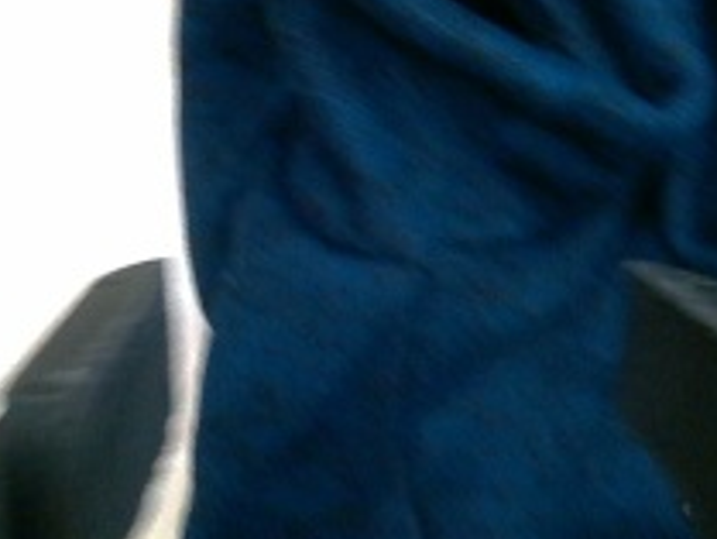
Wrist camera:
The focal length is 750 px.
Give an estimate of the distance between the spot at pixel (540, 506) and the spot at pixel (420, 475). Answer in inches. Looks like 1.0 in.
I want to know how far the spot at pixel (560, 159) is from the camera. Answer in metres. 0.175 m or so.
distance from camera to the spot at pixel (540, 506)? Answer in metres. I'd say 0.154 m.
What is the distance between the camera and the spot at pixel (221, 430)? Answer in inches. It's about 6.1 in away.
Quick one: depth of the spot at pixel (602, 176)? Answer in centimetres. Roughly 17.6 cm.
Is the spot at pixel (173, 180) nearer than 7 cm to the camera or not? nope
